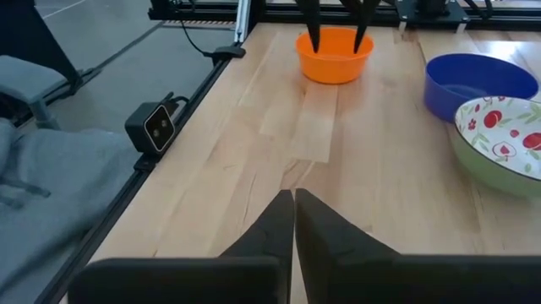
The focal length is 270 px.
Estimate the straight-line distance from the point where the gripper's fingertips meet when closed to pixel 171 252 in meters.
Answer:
0.179

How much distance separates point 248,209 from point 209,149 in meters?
0.101

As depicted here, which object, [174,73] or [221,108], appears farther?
[174,73]

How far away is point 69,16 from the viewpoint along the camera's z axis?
3.201 metres

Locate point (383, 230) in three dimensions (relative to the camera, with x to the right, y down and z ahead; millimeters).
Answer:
(103, 68, 247)

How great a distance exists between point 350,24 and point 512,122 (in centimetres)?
39.0

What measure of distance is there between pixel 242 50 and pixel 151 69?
6.360ft

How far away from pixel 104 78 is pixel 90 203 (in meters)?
1.949

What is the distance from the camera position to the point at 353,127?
0.350 metres

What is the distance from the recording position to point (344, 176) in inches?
11.58

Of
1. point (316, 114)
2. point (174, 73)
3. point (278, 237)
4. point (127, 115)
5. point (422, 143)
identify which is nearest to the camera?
point (278, 237)

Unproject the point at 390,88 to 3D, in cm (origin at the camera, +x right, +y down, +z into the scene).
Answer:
(18.1, -9.9, 40.7)

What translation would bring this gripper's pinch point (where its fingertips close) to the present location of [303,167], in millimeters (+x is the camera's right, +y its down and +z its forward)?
(27, -4, 196)

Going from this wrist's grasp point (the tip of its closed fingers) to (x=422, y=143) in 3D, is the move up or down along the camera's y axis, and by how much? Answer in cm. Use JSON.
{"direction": "up", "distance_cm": 3.1}

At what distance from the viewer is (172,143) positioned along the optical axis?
1.135 ft

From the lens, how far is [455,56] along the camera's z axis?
374mm

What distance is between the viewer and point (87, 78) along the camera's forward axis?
2.105 m

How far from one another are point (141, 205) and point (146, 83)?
1.990 m

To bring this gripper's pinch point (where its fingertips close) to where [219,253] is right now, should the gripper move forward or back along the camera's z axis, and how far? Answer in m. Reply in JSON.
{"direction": "forward", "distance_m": 0.131}

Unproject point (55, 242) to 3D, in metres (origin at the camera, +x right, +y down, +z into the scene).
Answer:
(-0.367, 0.152, 0.469)

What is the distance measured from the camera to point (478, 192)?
0.269 metres

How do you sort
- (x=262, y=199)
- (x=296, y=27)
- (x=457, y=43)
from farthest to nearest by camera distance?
(x=296, y=27)
(x=457, y=43)
(x=262, y=199)

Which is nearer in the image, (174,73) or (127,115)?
(127,115)

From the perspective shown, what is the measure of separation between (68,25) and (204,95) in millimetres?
3543

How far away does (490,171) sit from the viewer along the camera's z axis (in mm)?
234

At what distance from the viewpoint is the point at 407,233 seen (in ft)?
0.797
